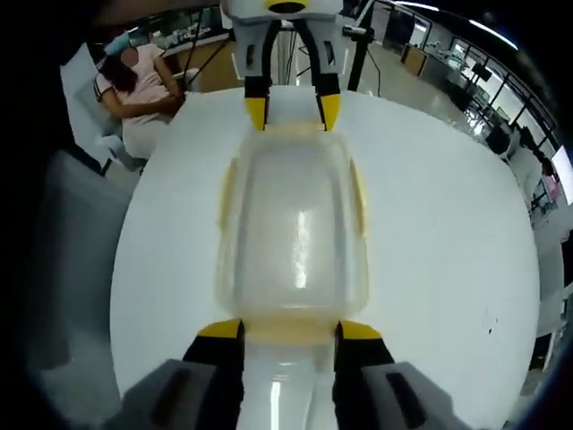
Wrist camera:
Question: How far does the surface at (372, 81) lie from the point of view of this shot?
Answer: 181.0 cm

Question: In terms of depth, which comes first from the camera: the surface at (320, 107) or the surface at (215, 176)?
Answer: the surface at (320, 107)

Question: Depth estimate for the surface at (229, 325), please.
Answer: 9.3 cm

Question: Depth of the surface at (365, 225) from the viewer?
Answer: 20.1 cm

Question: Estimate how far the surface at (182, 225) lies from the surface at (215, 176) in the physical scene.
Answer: 7.4 cm

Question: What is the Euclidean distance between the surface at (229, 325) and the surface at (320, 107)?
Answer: 19.6 cm

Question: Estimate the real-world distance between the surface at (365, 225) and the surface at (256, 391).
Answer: 21.5 cm

